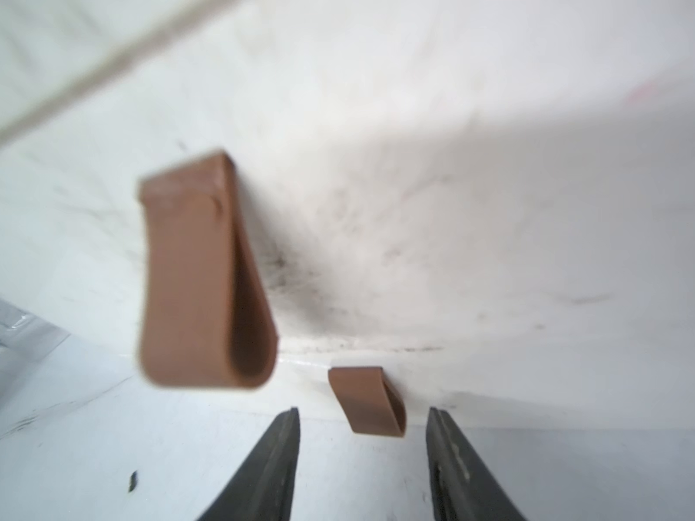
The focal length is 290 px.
[request] Range to the surface at (407, 502)?
[reply] The depth is 0.115 m.
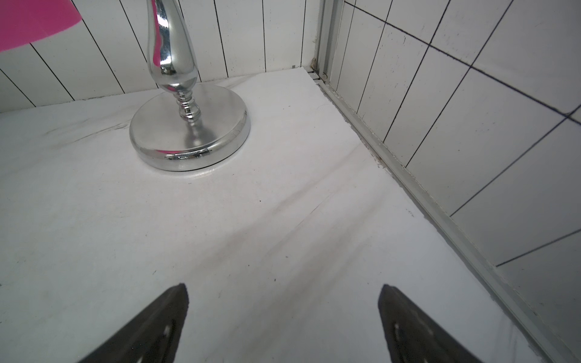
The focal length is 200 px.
[request] Range to the surface at (99, 129)?
[reply] The depth is 0.285 m.
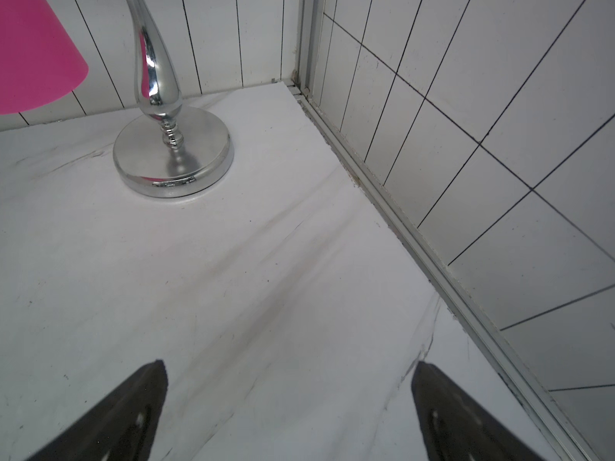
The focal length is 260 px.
[request] Range to the surface at (98, 274)?
[reply] The depth is 0.239 m.
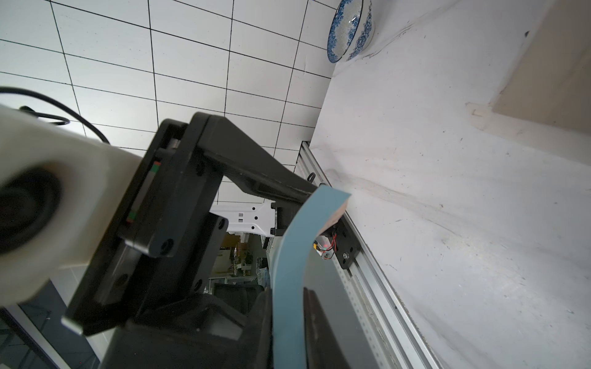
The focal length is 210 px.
[request] Range to the surface at (395, 267)?
[reply] The depth is 0.320 m.
